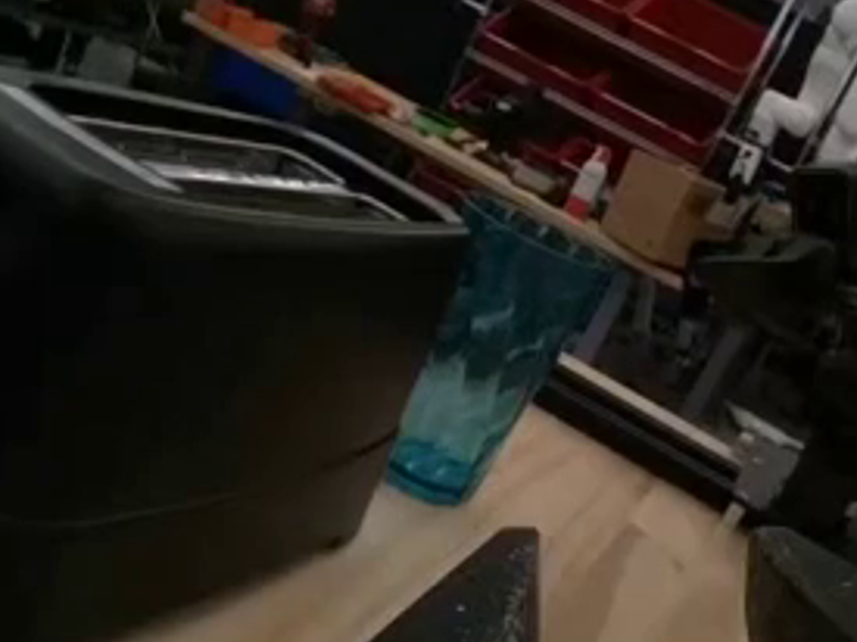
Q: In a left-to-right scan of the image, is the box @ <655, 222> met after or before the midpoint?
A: after
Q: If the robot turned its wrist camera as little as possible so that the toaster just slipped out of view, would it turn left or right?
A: right
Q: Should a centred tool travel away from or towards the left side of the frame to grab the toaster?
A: towards
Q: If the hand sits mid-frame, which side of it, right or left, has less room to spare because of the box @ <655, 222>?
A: right
